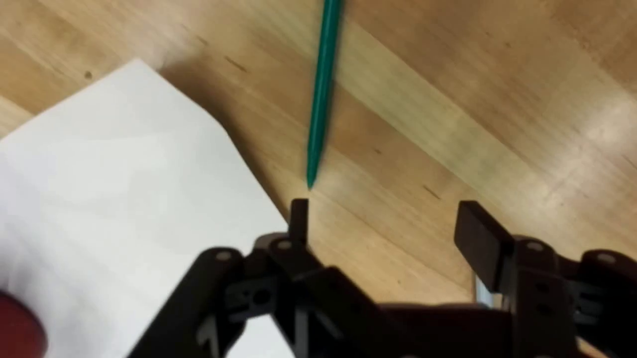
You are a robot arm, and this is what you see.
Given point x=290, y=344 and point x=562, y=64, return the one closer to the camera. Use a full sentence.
Measured from the camera, the closer of point x=290, y=344 and point x=562, y=64 is point x=290, y=344.
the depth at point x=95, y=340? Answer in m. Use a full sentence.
In camera coordinates, point x=95, y=340 has a depth of 0.239 m.
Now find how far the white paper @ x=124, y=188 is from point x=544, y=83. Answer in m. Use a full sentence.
Point x=544, y=83 and the white paper @ x=124, y=188 sit about 0.218 m from each other.
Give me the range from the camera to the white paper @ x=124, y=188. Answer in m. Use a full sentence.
The camera is separated from the white paper @ x=124, y=188 by 0.196 m.
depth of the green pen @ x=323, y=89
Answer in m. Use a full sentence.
The distance from the camera to the green pen @ x=323, y=89 is 0.173 m.
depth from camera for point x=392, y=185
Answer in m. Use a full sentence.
The camera depth at point x=392, y=185 is 0.194 m.
